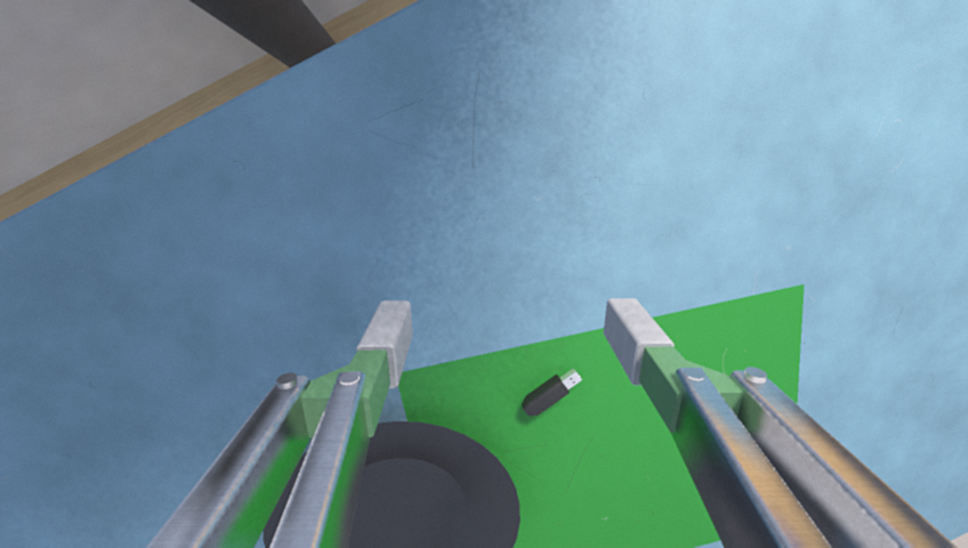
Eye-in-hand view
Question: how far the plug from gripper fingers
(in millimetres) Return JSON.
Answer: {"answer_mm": 154}

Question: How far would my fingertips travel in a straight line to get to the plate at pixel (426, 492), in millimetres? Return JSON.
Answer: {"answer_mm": 217}

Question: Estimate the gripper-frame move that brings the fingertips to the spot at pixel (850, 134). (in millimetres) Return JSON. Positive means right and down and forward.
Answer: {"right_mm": 238, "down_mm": -55, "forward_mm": 155}

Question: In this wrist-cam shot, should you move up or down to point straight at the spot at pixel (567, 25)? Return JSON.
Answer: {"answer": "up"}

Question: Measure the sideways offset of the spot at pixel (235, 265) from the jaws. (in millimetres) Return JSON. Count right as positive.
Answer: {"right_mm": -156}

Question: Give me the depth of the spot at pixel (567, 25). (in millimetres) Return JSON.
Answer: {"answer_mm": 232}

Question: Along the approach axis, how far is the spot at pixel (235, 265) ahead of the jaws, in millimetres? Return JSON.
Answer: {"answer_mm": 101}

